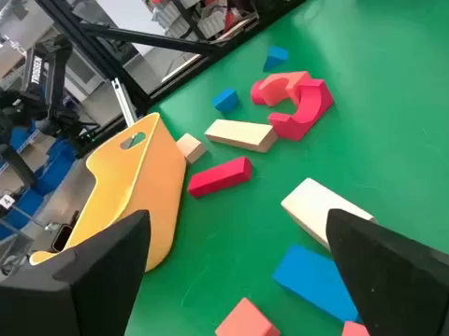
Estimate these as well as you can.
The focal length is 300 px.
Operator: To help a person at the camera spot the blue block at x=313, y=278, should I tell them it's right or left of the long tan bar at x=240, y=133?
A) left
B) right
Robot: B
Operator: If the image is turned a quarter turn clockwise, does the blue block at x=313, y=278 end up higher or lower than the long tan bar at x=240, y=133?
A) higher
B) lower
Robot: B
Operator: If this shot were displayed unmirrored, unlike a selfie preview, is the red bar at x=219, y=175 on the right or left of the red arch at x=311, y=105?
A) right
B) left
Robot: B
Operator: Relative to the red bar at x=219, y=175, does the blue block at x=313, y=278 belong to the foreground or the background of the shot?
A) the background
B) the foreground
Robot: B
Operator: On a slide of this picture viewed from its reverse side, which way from the red bar at x=219, y=175 is the red arch at x=311, y=105, right or left?
A) left
B) right
Robot: A
Operator: If the image is read out row by row starting from the top, is the red bar at x=219, y=175 reached before the red arch at x=311, y=105?
A) no
B) yes
Robot: A
